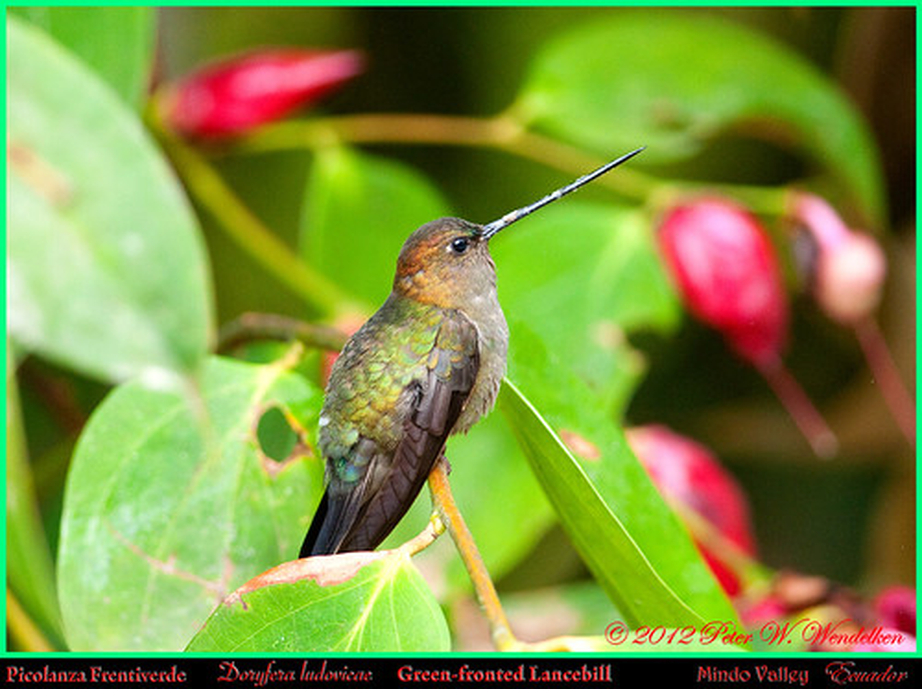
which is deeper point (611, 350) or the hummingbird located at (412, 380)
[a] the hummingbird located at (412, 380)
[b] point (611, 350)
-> [b] point (611, 350)
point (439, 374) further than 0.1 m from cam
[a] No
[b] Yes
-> [b] Yes
